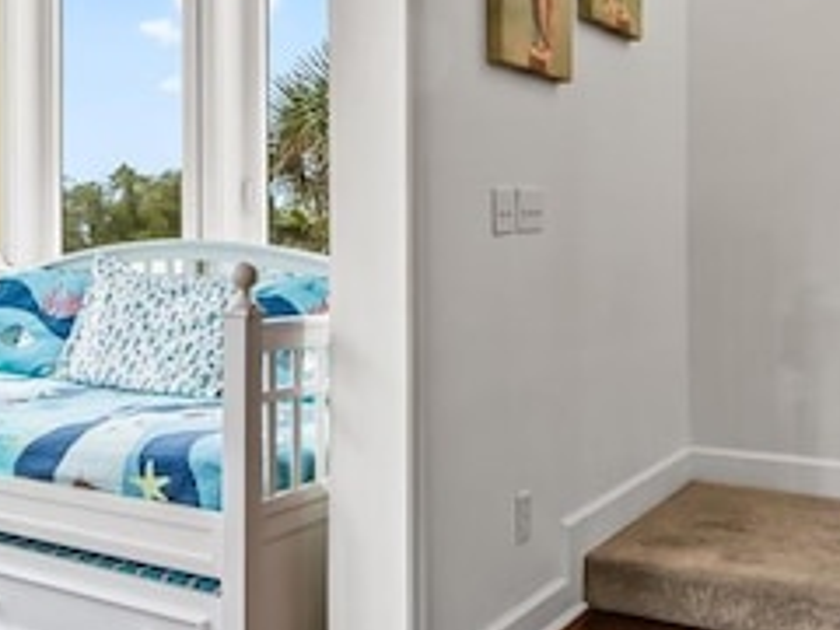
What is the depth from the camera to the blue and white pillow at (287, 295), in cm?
317.6
